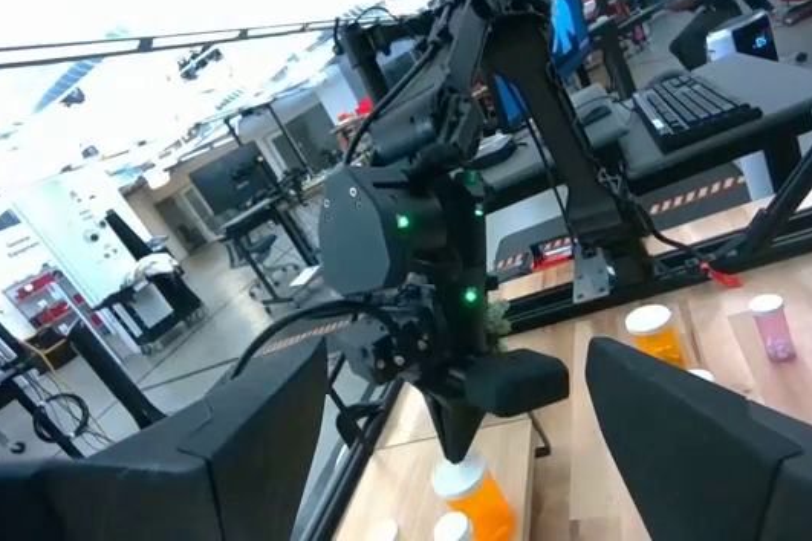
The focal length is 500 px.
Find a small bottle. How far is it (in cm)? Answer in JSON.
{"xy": [768, 303], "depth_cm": 44.9}
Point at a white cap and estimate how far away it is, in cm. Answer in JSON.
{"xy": [646, 321], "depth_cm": 50.4}
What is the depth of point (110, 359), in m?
3.503
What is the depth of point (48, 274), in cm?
448.1
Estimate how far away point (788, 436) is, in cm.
6.3
